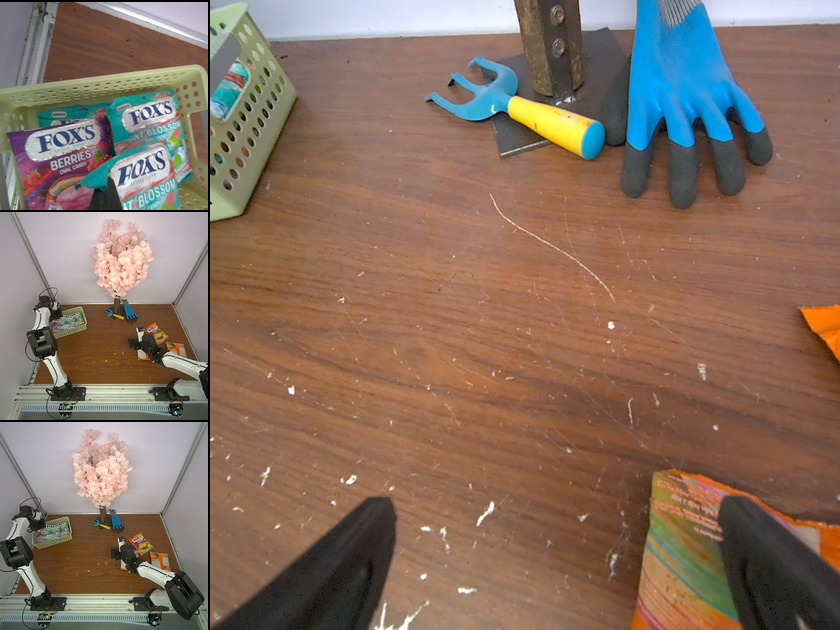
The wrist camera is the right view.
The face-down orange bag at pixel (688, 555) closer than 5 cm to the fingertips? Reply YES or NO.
NO.
